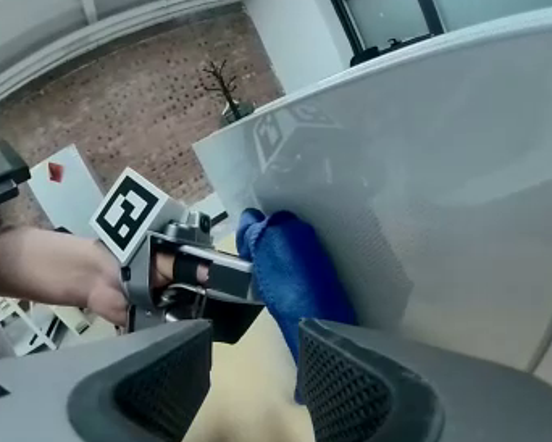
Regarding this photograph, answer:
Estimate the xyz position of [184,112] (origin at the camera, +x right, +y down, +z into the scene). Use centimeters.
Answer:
(-105.6, -126.3, 255.2)

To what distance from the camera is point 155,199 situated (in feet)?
0.606

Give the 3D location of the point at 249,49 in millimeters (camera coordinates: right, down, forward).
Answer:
(-319, -2222, 2708)

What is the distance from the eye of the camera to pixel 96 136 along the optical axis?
2.136 metres

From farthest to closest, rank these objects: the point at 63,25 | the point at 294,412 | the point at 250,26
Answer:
the point at 250,26 > the point at 63,25 > the point at 294,412

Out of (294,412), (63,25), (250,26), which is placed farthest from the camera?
(250,26)

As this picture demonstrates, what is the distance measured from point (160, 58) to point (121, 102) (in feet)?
2.227

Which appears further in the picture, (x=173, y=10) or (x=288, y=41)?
(x=288, y=41)

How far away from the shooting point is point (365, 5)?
181.9 cm

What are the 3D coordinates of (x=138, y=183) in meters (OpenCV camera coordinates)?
(-0.120, -0.032, 0.192)

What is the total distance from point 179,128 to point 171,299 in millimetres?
2832

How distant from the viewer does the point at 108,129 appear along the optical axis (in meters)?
2.192

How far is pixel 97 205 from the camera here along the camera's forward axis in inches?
71.59

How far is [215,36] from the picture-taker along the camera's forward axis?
2470mm

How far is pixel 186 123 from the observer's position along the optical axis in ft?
8.510

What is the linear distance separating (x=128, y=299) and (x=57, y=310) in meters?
2.522

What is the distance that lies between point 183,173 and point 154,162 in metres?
0.363

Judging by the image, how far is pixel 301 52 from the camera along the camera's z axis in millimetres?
2422

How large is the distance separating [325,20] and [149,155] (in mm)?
2377

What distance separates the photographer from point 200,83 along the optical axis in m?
2.548

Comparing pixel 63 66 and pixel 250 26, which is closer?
pixel 63 66

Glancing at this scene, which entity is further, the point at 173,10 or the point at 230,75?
the point at 230,75
